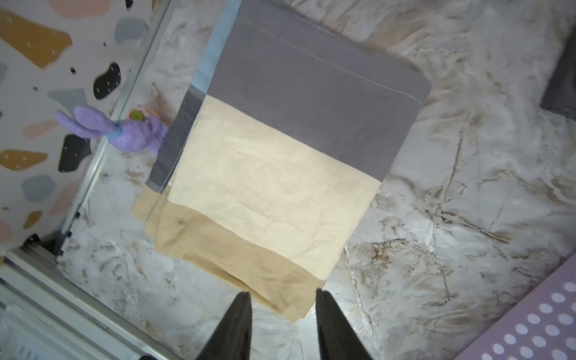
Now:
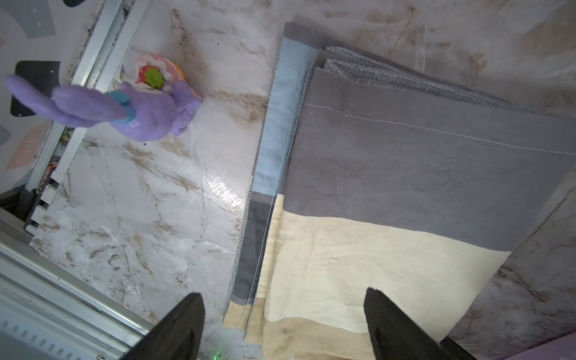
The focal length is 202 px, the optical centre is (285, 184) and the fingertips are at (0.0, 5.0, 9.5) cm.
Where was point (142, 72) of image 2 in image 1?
[130, 113]
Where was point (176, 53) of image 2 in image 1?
[154, 105]
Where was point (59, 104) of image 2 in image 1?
[77, 117]
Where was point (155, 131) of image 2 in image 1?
[135, 142]
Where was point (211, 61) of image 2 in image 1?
[176, 105]
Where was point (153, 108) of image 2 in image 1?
[133, 127]
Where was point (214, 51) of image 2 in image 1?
[176, 98]
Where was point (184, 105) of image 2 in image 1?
[156, 130]
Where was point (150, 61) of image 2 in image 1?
[135, 108]
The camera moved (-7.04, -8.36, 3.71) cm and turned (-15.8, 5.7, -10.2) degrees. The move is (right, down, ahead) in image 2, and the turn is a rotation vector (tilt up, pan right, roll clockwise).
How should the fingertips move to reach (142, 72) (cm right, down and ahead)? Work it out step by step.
Match in image 1: (130, 113)
Lens distortion: small
Corrected for the turn = (130, 113) rotated by (15.8, -5.7, 10.2) degrees = (86, -8)
Parallax in y = -8 - 72 = -80 px
Pixels from centre = -8 - 184 = -192 px
Depth = (focal length * move down - pixels from centre * move ahead) / parallax = (202 * (-8.36) - (-192) * 3.71) / (-80) = (-1688.72 - (-712.32)) / (-80) = -976.4 / (-80) = 12.2 cm
Right of the camera ~ -8.6 cm
Down from the camera ~ -6.4 cm
Offset = (right, down, depth) - fingertips = (-8.6, -6.4, 12.2) - (0.0, 5.0, 9.5) = (-8.6, -11.4, 2.7) cm
Is that point where the fingertips would close? no
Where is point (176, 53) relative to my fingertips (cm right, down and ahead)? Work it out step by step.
Match in image 1: (154, 105)
Lens distortion: small
Corrected for the turn = (154, 105) rotated by (15.8, -5.7, 10.2) degrees = (120, -12)
Parallax in y = -12 - 53 = -65 px
Pixels from centre = -12 - 184 = -196 px
Depth = (focal length * move down - pixels from centre * move ahead) / parallax = (202 * (-8.36) - (-196) * 3.71) / (-65) = (-1688.72 - (-727.16)) / (-65) = -961.56 / (-65) = 14.8 cm
Right of the camera ~ -8.0 cm
Down from the camera ~ -9.0 cm
Offset = (right, down, depth) - fingertips = (-8.0, -9.0, 14.8) - (0.0, 5.0, 9.5) = (-8.0, -14.0, 5.3) cm
Is that point where the fingertips would close? no
